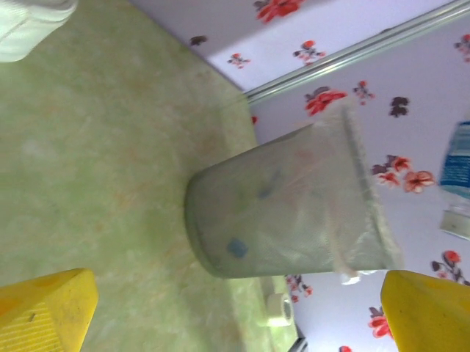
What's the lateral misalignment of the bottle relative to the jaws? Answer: right 226 mm
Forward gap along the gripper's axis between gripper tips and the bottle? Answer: 194 mm
